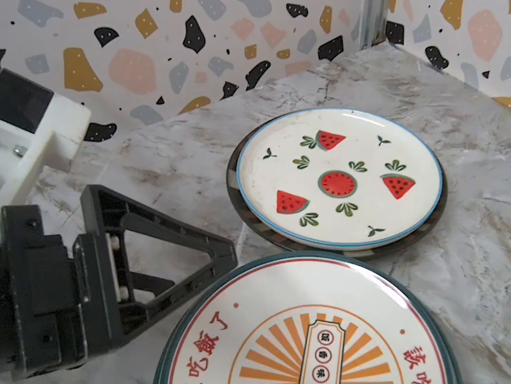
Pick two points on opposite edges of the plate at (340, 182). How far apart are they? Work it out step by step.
Physical size ≈ 21.7 cm
Opposite edges: (227, 169), (445, 189)
Size in pixels = √((445 − 227)² + (189 − 169)²) = 219 px
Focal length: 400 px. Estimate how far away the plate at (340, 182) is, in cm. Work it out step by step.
Depth = focal length × physical size ÷ size in pixels = 400 × 21.7 ÷ 219 = 39.6 cm
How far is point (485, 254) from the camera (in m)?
0.39
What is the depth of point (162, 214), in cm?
19.6
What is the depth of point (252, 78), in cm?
64.5
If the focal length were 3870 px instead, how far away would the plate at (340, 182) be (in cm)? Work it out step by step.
Depth = focal length × physical size ÷ size in pixels = 3870 × 21.7 ÷ 219 = 383.5 cm
